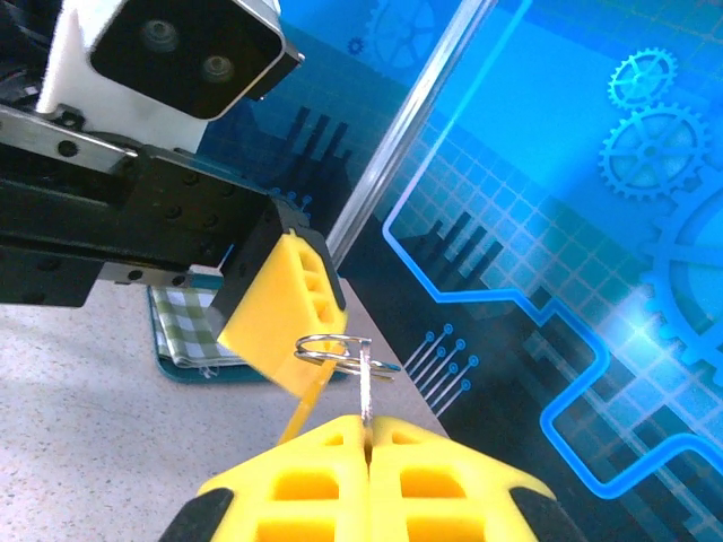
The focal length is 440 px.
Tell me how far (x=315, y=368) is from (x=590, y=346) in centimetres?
55.6

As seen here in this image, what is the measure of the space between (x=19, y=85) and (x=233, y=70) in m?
0.093

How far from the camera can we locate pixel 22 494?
1.272ft

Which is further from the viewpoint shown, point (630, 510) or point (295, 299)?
point (630, 510)

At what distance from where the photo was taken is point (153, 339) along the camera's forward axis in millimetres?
594

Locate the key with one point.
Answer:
(366, 398)

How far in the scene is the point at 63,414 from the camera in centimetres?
45.8

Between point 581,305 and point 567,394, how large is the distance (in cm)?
12.6

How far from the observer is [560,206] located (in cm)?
65.3

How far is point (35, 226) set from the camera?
139mm

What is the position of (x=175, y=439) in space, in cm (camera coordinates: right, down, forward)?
(-21.2, 18.6, 49.8)

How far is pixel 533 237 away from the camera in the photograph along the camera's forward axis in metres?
0.680

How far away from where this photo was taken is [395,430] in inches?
3.26

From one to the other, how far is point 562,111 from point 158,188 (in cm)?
67.2

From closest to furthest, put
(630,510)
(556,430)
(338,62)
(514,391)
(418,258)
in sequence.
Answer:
(630,510) < (556,430) < (514,391) < (338,62) < (418,258)

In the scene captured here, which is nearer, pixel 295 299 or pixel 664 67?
pixel 295 299

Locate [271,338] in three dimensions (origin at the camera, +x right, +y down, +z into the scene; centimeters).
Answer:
(-3.5, 2.4, 17.1)

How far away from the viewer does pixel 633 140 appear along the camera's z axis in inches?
23.16
